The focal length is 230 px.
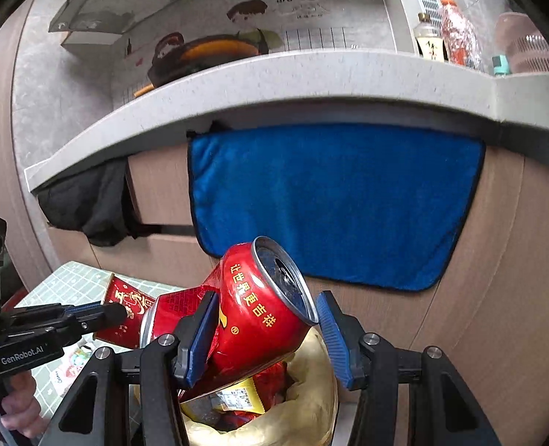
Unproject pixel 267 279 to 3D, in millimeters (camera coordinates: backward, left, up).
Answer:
(-87, 3, -22)

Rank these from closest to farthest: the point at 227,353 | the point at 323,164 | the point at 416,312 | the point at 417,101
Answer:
the point at 227,353 → the point at 417,101 → the point at 323,164 → the point at 416,312

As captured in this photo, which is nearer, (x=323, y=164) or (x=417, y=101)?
(x=417, y=101)

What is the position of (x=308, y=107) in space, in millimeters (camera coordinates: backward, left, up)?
(-223, -38, 127)

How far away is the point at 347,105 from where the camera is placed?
210mm

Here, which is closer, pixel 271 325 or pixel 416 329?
pixel 271 325

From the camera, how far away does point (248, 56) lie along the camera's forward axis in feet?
1.484

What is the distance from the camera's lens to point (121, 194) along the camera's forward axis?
321 mm

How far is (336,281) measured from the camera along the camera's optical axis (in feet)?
0.992

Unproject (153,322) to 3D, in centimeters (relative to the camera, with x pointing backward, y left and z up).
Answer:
(-10.3, 6.7, -5.4)

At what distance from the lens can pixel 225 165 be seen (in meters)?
0.270

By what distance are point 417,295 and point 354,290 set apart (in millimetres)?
101

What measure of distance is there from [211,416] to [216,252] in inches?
9.67

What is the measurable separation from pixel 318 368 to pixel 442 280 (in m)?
0.212

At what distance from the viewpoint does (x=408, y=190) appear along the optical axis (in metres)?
0.220

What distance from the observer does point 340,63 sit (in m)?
0.173

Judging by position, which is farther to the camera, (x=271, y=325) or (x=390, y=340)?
(x=390, y=340)

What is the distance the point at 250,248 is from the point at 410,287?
0.270 m

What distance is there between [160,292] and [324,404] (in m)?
0.354

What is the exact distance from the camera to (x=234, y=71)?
0.660ft

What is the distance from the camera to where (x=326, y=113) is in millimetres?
222

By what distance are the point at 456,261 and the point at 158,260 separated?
505 mm

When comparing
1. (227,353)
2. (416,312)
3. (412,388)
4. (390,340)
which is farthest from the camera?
(390,340)
